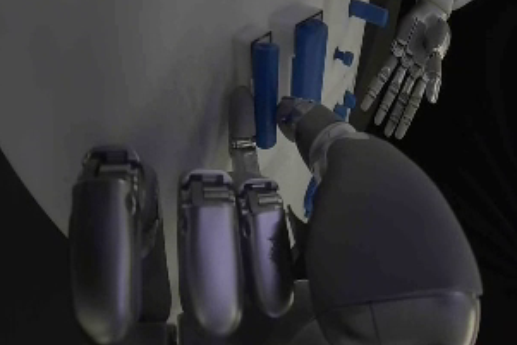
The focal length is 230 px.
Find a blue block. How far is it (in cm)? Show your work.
Location: (306, 54)
Edge pixels: (294, 56), (325, 58)
Span in the image = sqrt((325 - 294)^2 + (58 - 56)^2) = 31 px
True span ≈ 2.1 cm
Depth = focal length * true span / span in the image = 230 * 2.1 / 31 = 15.6 cm
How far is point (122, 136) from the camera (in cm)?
8.0
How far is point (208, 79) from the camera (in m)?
0.114
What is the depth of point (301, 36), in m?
0.141
